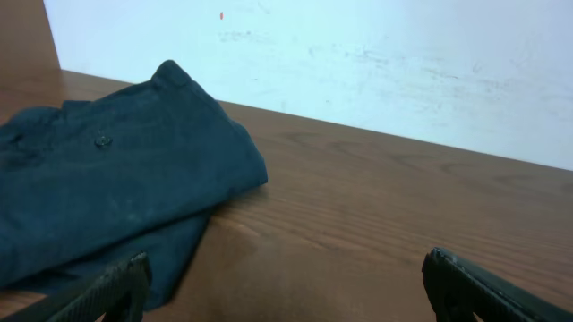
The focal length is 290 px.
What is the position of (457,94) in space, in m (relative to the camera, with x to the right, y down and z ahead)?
(0.328, -0.130, 0.558)

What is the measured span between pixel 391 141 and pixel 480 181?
6.65 inches

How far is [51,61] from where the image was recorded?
0.591m

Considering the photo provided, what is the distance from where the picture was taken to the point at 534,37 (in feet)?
1.631

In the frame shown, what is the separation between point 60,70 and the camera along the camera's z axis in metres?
0.610

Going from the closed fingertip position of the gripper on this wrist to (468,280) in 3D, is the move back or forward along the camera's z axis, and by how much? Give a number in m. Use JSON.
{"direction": "back", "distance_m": 0.021}

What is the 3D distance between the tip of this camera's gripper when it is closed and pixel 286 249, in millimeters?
223

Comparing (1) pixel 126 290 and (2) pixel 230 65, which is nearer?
(1) pixel 126 290

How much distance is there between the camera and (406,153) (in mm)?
554

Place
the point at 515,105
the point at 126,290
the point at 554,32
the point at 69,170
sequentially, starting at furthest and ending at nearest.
the point at 515,105, the point at 554,32, the point at 69,170, the point at 126,290

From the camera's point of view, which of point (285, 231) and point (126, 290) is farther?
point (285, 231)

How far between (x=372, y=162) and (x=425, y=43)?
0.779 feet

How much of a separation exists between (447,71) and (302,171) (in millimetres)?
344

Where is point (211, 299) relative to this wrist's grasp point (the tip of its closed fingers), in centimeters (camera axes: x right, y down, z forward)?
(-6.6, 8.6, 15.6)

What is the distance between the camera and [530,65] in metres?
0.520

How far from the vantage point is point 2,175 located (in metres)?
0.233

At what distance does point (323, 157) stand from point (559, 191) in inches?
17.34

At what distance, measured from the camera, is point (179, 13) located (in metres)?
0.534

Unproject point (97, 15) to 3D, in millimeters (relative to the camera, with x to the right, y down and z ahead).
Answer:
(-366, -280, 550)

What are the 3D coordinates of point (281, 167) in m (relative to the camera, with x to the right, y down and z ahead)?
(-0.010, 0.009, 0.442)

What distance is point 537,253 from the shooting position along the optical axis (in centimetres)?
37.2

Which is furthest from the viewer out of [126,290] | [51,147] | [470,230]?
[470,230]

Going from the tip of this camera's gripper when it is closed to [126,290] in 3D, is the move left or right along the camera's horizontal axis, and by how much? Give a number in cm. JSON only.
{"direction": "left", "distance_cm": 4.5}

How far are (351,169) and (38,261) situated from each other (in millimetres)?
390

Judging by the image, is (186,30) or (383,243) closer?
(383,243)

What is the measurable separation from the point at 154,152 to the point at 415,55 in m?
0.476

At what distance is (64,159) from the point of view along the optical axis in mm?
270
